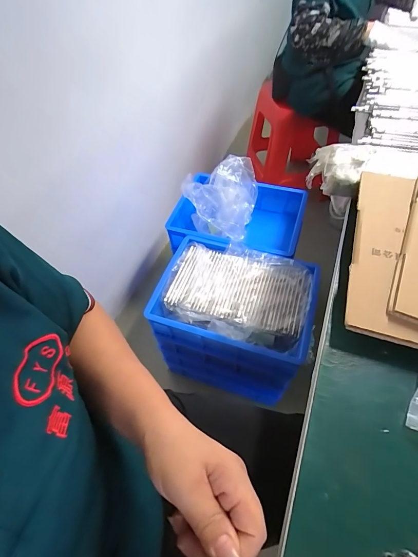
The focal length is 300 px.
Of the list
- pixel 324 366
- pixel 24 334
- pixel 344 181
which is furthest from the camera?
pixel 344 181

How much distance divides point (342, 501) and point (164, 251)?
126.3 cm

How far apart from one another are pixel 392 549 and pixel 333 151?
1.798 ft

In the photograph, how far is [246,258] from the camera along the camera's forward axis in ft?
2.89

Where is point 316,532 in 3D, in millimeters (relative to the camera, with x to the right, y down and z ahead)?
(93, 221, 261)

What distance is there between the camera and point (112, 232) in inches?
51.84

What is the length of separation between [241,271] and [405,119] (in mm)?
499

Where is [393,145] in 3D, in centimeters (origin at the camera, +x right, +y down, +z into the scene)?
(33.3, -24.0, 54.2)

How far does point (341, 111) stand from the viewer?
3.327 feet

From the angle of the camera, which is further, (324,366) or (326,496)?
(324,366)

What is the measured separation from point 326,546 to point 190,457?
147mm

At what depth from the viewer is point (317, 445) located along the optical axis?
30.1 centimetres

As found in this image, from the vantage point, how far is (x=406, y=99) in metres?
0.56

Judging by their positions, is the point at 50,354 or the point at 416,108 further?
the point at 416,108

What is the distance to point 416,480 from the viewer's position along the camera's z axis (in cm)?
27.6

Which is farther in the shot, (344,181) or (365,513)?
(344,181)

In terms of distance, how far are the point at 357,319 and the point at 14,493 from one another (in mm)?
337

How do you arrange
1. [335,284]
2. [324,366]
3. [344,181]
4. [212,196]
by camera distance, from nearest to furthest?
[324,366] < [335,284] < [344,181] < [212,196]

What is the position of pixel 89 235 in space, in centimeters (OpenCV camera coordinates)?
(-50.1, -18.0, 125.9)

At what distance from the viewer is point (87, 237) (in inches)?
49.84

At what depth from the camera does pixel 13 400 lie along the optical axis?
180mm

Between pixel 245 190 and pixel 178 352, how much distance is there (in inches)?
22.56

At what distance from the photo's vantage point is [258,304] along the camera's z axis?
781 millimetres
